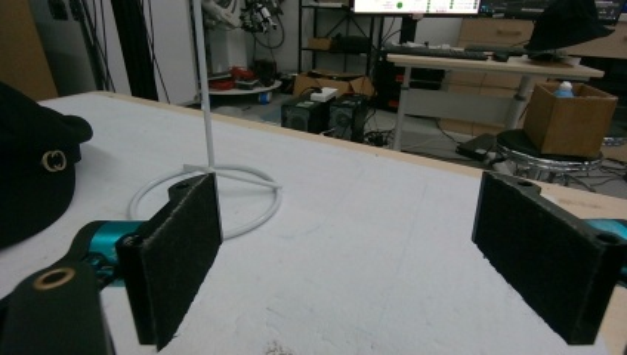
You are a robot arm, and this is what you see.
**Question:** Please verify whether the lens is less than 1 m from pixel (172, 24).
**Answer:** no

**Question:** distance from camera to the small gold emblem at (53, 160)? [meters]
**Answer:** The camera is 0.288 m from the small gold emblem at (53, 160).

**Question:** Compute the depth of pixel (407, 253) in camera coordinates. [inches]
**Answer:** It's roughly 9.9 in from the lens.

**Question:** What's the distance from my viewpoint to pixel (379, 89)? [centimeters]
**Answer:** The depth is 280.5 cm.

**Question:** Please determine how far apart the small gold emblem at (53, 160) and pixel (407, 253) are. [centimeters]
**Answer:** That's roughly 31.9 cm.

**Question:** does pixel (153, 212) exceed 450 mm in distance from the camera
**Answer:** no

